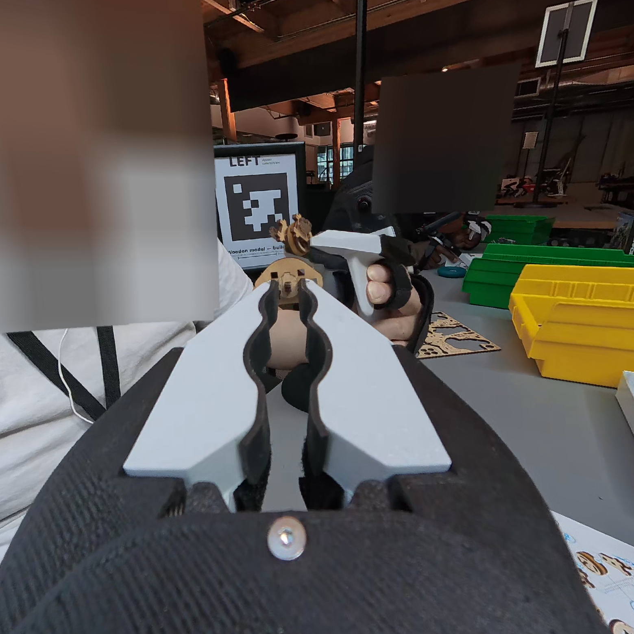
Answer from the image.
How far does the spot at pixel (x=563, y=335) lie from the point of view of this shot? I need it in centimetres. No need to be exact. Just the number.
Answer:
40
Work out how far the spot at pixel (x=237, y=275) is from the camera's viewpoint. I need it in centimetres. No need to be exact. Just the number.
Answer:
48
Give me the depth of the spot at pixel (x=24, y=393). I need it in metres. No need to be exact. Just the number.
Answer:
0.25
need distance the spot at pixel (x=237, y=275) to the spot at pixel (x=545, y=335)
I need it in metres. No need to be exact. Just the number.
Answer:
0.40
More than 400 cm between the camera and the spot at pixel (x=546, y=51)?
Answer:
No
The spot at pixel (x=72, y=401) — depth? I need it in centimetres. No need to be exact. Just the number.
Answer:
28
